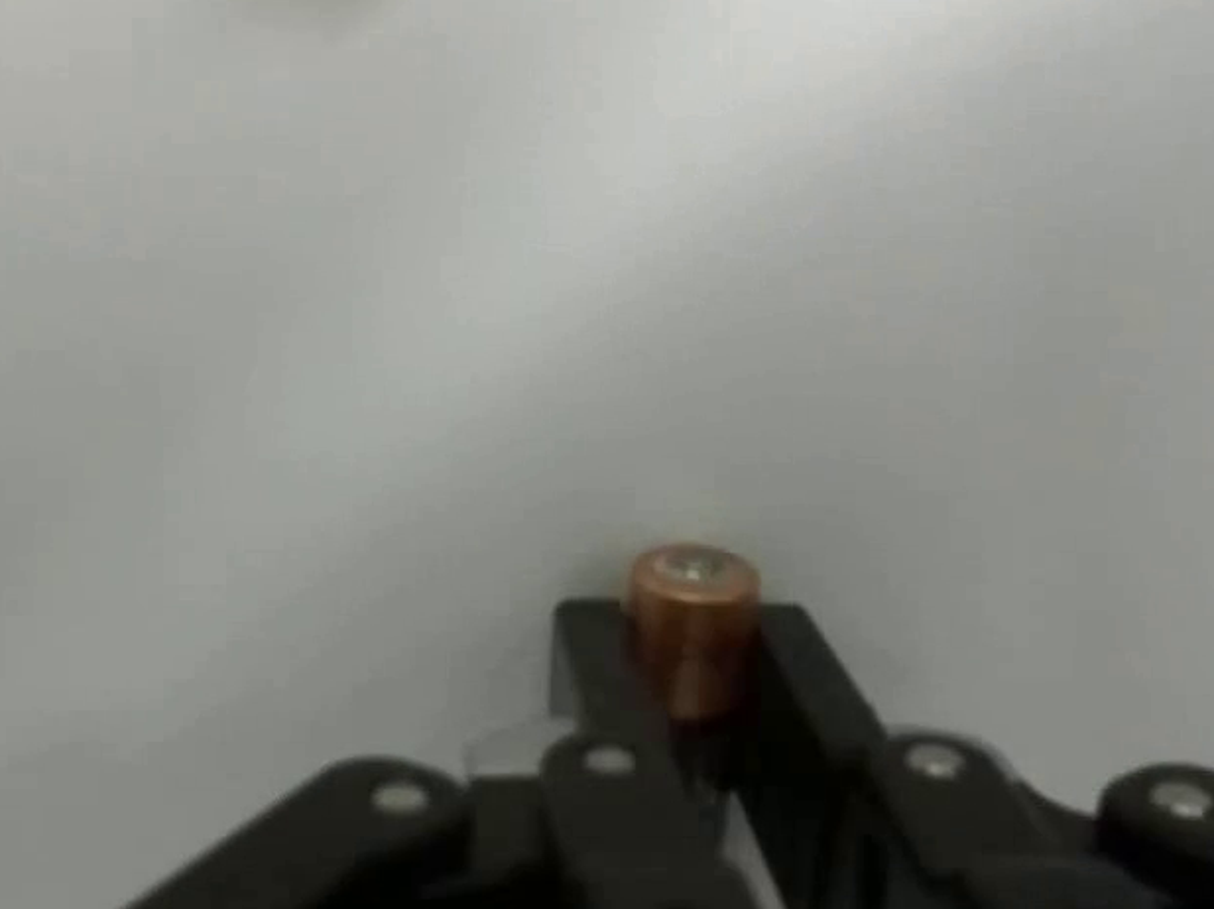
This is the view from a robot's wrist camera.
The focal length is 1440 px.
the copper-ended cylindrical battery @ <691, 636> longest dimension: 1.9 cm
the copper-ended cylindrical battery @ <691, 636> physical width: 1.3 cm
